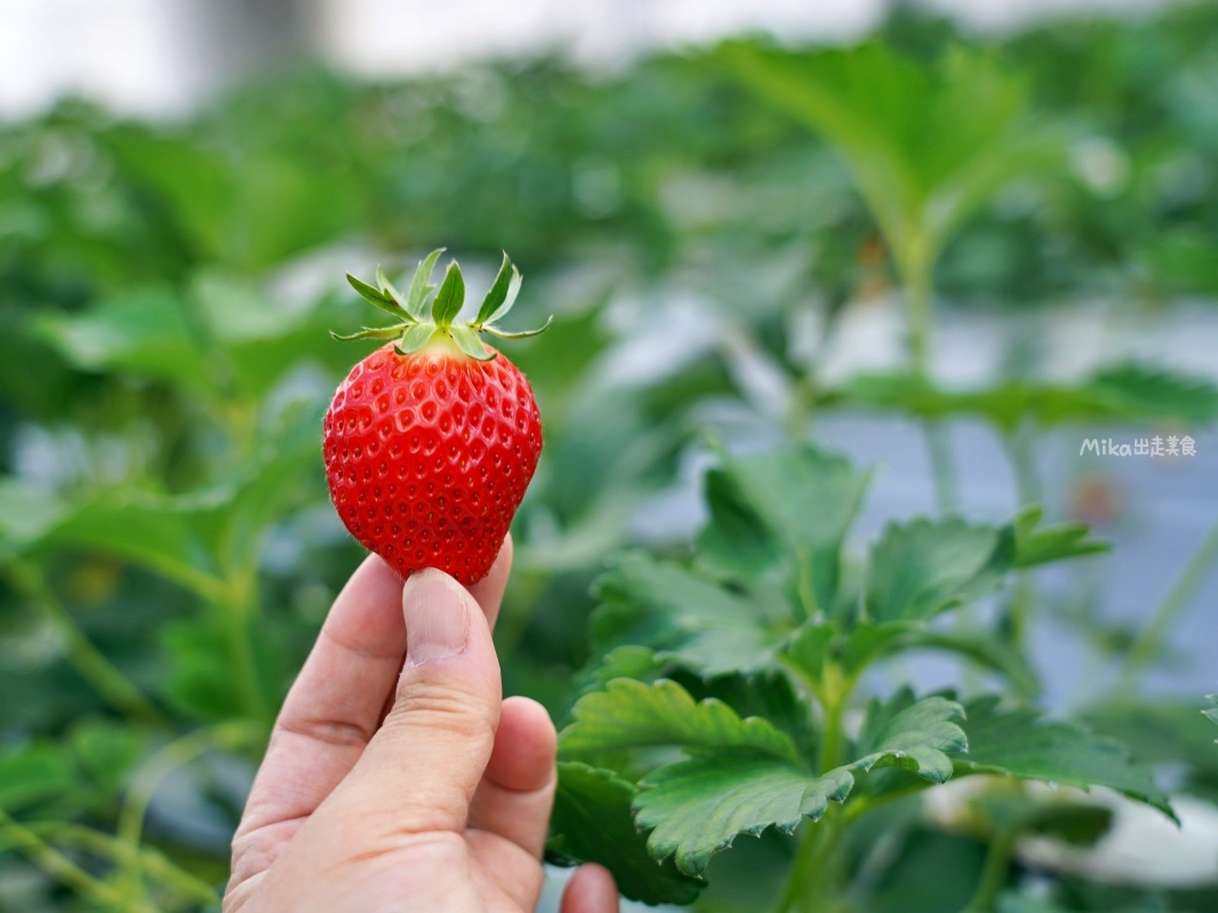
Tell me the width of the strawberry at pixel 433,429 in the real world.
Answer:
~44 mm
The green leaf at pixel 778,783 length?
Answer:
~67 mm
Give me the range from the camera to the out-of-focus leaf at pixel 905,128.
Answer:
~630 mm
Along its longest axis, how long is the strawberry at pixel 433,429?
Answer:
~64 mm
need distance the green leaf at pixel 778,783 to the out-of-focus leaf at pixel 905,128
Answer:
~316 mm
